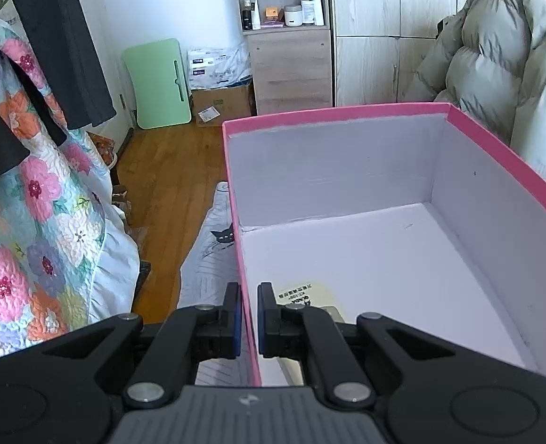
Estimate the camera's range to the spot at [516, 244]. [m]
0.215m.

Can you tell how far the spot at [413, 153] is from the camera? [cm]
29.8cm.

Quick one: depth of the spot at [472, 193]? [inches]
10.4in.

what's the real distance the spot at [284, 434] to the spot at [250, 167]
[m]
0.245m.

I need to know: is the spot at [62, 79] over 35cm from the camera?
Yes.

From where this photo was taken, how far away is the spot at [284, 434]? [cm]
5.1cm.

